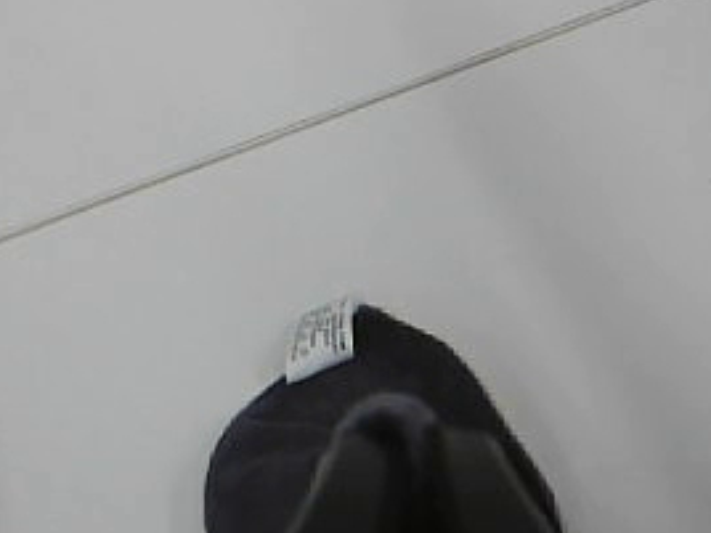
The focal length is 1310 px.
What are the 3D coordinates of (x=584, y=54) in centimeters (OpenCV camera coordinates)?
(9.4, -8.7, 52.6)

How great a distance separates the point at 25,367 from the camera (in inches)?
19.36

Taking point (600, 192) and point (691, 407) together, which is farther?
point (600, 192)

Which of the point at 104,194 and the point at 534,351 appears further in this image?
the point at 104,194

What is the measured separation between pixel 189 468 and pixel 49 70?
196 millimetres

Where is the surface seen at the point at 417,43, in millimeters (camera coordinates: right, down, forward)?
(26, -93, 541)

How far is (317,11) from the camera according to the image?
1.827 feet

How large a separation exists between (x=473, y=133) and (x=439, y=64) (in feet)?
0.12

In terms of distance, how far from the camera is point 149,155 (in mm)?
531

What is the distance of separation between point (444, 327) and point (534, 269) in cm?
4.0

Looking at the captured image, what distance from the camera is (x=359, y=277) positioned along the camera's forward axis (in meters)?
0.49

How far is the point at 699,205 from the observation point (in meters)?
0.48

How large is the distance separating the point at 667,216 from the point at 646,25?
0.09 m

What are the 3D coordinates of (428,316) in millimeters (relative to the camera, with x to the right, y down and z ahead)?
(27, 18, 478)

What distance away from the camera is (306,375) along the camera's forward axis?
468mm

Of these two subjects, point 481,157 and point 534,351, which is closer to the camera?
point 534,351

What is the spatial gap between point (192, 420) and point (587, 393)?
14.0 cm

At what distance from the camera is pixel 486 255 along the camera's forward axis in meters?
0.49

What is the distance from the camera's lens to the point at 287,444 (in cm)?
44.5

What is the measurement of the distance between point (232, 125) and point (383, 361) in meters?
0.13

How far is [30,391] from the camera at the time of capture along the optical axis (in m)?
0.49
